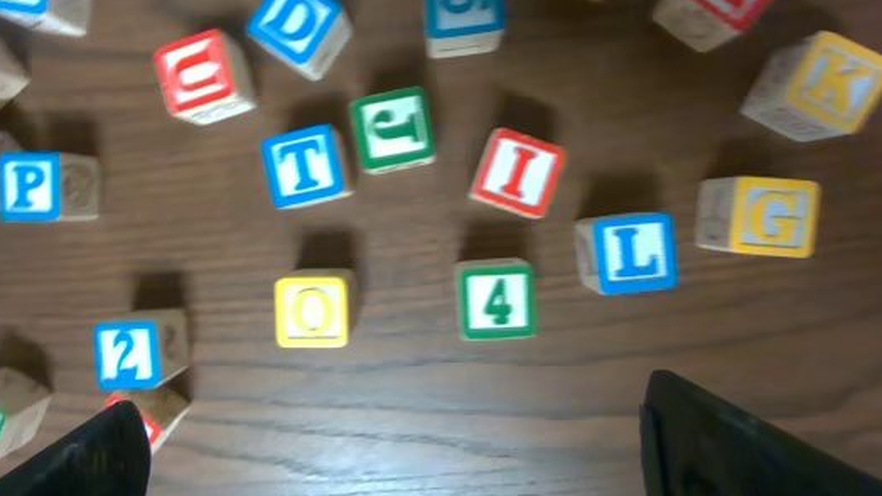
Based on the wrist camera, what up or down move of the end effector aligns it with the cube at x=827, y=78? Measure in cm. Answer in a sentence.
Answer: In the wrist camera image, the vertical offset of the cube at x=827, y=78 from the gripper's pointing line is 3.9 centimetres up.
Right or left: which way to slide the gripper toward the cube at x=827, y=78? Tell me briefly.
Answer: The cube at x=827, y=78 is positioned to the gripper's right.
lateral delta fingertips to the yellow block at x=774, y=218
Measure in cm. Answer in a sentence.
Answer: Measured sideways from the fingers, the position of the yellow block at x=774, y=218 is 15.5 centimetres to the right.
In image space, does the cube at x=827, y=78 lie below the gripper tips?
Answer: No.
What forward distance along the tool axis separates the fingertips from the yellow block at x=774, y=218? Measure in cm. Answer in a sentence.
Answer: The axial distance from the jaws to the yellow block at x=774, y=218 is 12.6 centimetres.
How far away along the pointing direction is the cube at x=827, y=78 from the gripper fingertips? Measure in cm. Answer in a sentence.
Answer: Projected onto the approach axis, the distance from the fingertips to the cube at x=827, y=78 comes to 14.5 centimetres.
